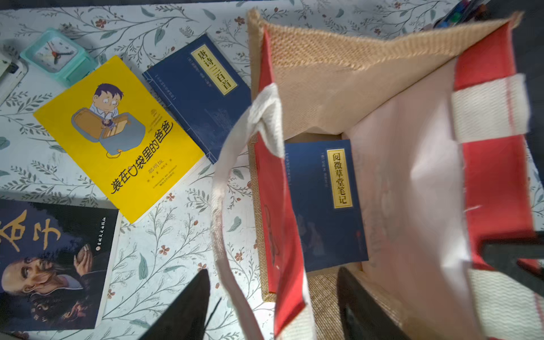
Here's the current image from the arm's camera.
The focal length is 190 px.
Starting from the middle of the photo, should the arm slide right or left to avoid the yellow book at pixel (135, 151)? -> right
If the gripper ignored the item closer to the image's bottom edge, which of the yellow book at pixel (135, 151) or the blue book at pixel (204, 93) would it pick? -> the blue book
